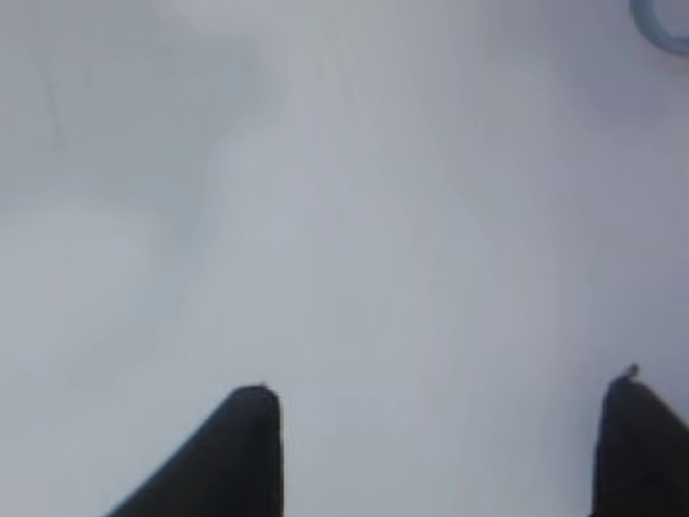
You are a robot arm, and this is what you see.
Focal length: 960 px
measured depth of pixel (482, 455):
0.29 m
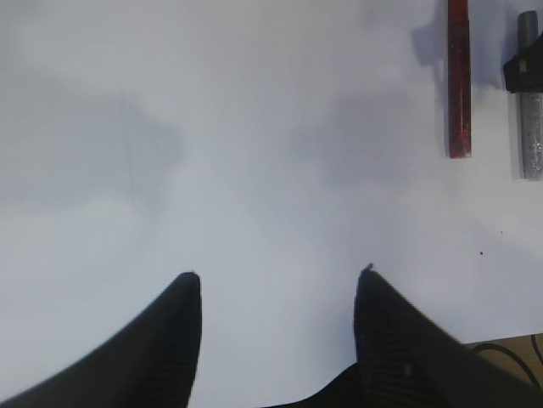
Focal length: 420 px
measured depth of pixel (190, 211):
0.27 m
